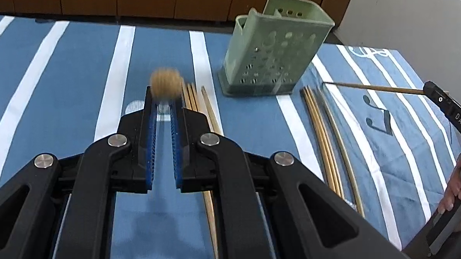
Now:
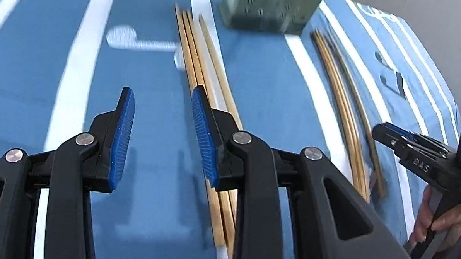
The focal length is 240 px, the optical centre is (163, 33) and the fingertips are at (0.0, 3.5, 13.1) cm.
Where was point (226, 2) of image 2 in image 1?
[225, 73]
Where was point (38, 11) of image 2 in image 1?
[62, 84]
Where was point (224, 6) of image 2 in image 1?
[223, 76]
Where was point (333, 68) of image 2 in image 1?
[319, 120]
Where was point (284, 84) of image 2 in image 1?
[273, 142]
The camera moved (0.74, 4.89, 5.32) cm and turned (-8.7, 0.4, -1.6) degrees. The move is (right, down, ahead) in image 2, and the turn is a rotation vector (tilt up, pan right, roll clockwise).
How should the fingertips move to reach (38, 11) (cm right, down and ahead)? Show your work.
In image 1: (62, 84)
Lens distortion: too large to triangulate
Depth by eye ≈ 26.8 cm
Right of the camera ≈ -15.6 cm
Down from the camera ≈ -2.8 cm
From the fingertips = (right, down, depth) - fingertips = (-15.6, -2.8, 26.8) - (0.0, 3.5, 13.1) = (-15.6, -6.3, 13.7) cm
If I closed now, would that point be between the fingertips? no
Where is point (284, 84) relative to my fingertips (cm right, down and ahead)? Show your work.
In image 1: (273, 142)
Lens distortion: too large to triangulate
Depth by eye ≈ 23.7 cm
Right of the camera ≈ 13.3 cm
Down from the camera ≈ 5.7 cm
From the fingertips = (right, down, depth) - fingertips = (13.3, 5.7, 23.7) - (0.0, 3.5, 13.1) = (13.3, 2.2, 10.6) cm
If I closed now, would that point be between the fingertips? no
